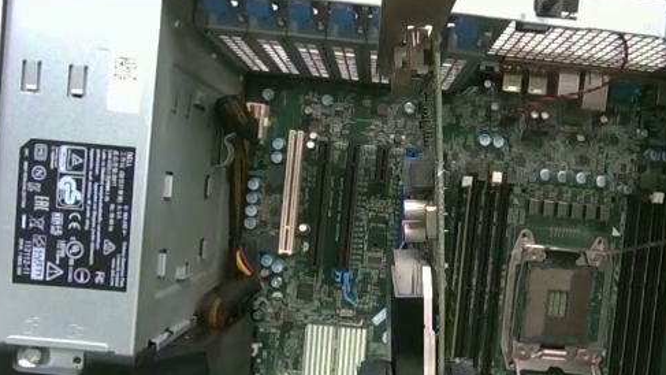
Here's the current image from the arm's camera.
To bring the black label to the motherboard at [575, 173], should the robot move it toward the left or the right side of the image?
right
depth check: moving the motherboard at [575, 173] to the black label, does it go closer to the camera or farther from it?
closer
From what you can see, is the black label narrow enough to fit between fingers opened to 30 mm? Yes or no?
no
